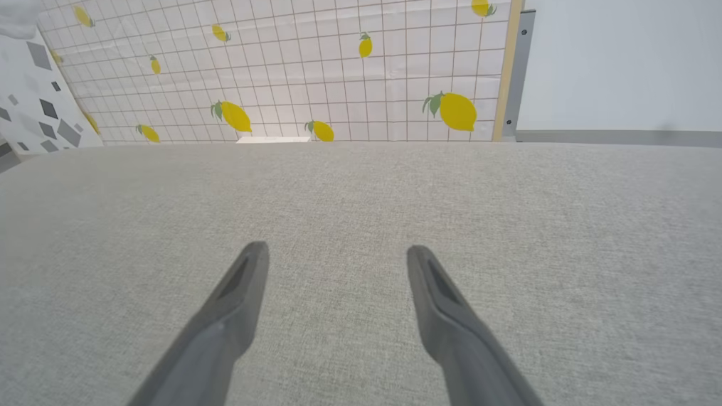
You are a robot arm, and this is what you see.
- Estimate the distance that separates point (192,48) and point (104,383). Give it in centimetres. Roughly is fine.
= 92
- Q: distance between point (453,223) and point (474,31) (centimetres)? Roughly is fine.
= 63
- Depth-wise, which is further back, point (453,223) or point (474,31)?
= point (474,31)
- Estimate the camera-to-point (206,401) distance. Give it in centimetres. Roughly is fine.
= 6
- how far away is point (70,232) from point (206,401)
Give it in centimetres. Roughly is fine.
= 31
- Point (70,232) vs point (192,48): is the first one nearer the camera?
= yep
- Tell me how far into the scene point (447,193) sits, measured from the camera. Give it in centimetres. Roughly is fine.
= 28
